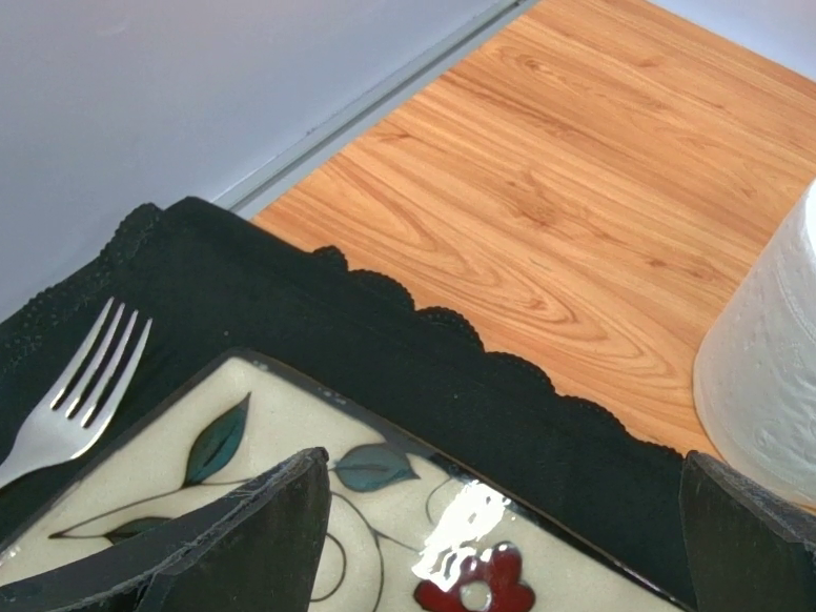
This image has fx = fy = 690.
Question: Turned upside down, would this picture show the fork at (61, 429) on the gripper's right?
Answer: yes

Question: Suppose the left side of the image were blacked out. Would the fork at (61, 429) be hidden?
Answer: yes

